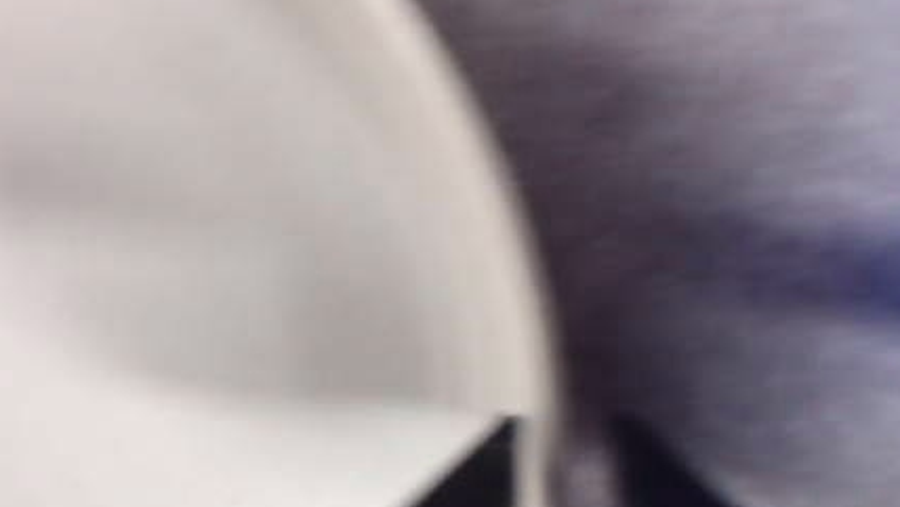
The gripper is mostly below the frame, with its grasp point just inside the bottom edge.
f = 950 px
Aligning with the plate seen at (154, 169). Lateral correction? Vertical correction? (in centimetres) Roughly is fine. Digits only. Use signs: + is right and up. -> (-7, 3)
